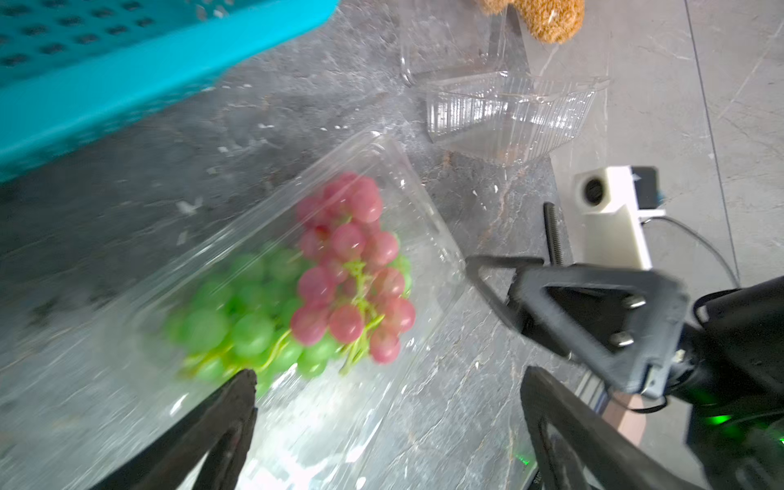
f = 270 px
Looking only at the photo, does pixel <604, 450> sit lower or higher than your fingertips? lower
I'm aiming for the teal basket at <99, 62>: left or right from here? left
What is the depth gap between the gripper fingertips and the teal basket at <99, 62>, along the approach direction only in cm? 2.3
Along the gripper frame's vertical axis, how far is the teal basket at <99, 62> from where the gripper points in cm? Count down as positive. -9.4
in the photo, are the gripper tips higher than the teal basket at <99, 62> no
